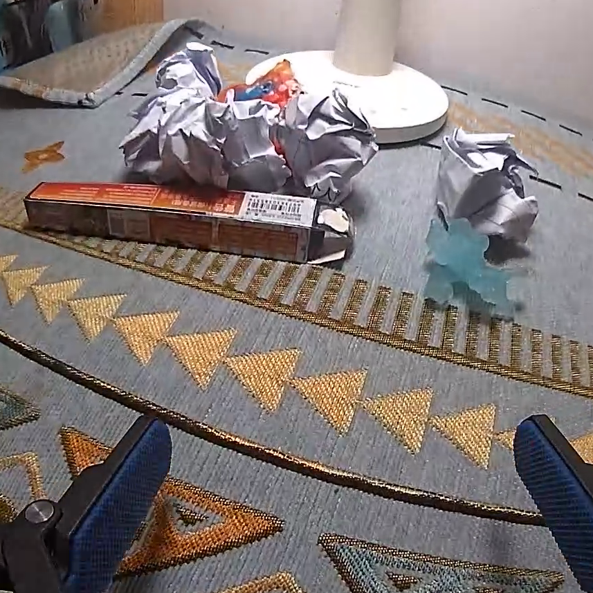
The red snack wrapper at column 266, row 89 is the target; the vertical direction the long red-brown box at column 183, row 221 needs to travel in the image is up.
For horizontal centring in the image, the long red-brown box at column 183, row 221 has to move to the right.
